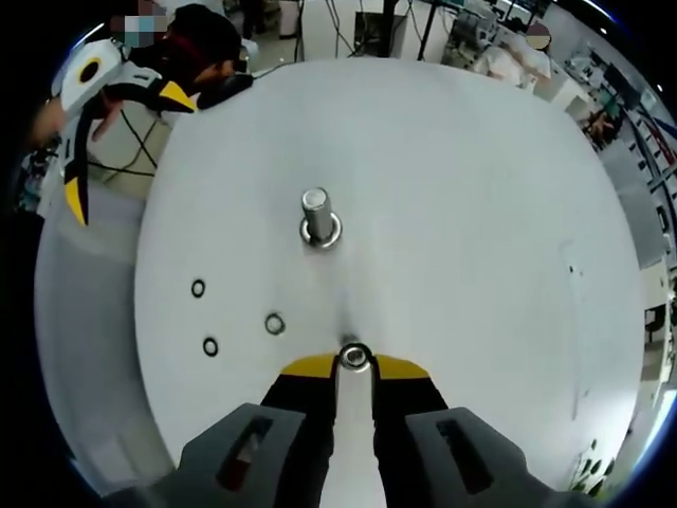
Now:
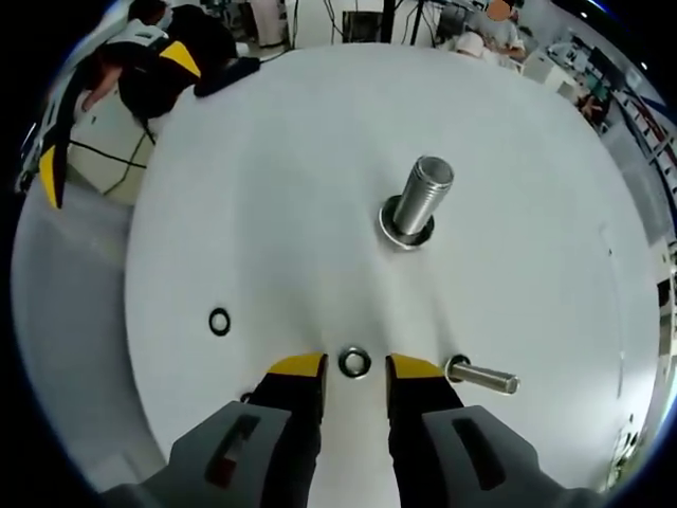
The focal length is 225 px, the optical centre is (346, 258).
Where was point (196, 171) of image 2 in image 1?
[195, 179]
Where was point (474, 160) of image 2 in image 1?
[412, 176]
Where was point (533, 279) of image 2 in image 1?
[449, 284]
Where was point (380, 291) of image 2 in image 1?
[304, 276]
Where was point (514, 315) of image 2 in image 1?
[420, 311]
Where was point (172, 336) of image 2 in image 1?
[170, 297]
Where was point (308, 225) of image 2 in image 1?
[264, 227]
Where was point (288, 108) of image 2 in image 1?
[267, 129]
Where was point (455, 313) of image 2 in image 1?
[359, 300]
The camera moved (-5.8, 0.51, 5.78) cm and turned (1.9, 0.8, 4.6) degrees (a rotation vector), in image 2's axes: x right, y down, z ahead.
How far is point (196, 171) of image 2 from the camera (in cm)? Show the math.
Same point in image 1: (195, 179)
Lens distortion: too large to triangulate
Estimated depth ≈ 16.5 cm
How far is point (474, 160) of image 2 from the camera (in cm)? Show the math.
Same point in image 1: (412, 176)
Lens distortion: too large to triangulate
Estimated depth ≈ 17.1 cm
